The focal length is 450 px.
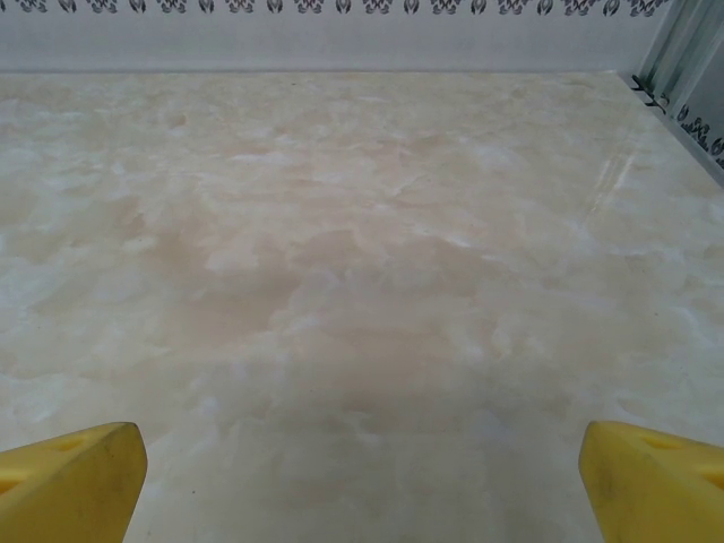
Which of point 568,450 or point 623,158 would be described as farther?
point 623,158

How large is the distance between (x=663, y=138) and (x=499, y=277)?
0.206 m

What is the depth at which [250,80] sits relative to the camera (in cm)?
37.6

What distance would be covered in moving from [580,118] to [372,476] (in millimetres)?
315

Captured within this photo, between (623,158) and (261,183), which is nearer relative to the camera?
(261,183)

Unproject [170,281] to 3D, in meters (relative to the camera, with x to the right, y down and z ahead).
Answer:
(-0.098, 0.002, 0.227)

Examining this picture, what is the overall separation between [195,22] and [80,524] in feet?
1.414

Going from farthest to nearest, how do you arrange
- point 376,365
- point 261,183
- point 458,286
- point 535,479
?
1. point 261,183
2. point 458,286
3. point 376,365
4. point 535,479

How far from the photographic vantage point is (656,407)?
18.5 cm

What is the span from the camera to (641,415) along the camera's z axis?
18.3cm

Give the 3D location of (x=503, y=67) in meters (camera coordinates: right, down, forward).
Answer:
(0.137, -0.202, 0.427)

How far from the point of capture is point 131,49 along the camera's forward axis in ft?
1.331

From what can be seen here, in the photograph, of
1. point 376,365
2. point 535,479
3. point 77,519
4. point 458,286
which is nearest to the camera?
point 77,519

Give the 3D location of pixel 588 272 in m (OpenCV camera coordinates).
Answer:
(0.121, -0.002, 0.236)

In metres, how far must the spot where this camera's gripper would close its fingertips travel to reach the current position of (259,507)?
0.088

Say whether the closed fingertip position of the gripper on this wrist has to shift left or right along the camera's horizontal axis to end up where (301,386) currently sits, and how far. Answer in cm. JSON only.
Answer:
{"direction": "left", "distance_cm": 2.6}

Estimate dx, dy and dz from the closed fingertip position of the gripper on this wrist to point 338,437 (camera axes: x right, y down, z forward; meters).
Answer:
(-0.010, 0.028, 0.082)

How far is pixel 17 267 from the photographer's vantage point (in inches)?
9.12

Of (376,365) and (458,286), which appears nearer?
(376,365)

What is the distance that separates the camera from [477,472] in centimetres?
16.7

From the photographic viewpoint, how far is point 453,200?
0.273 meters

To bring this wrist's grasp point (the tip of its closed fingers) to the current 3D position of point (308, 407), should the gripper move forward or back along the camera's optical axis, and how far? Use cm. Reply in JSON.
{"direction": "forward", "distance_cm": 9.0}

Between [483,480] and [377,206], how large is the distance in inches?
6.36

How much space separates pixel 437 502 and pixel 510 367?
0.068 m

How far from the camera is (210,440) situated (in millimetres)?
173

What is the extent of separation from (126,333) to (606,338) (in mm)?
225

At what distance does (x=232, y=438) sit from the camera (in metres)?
0.174
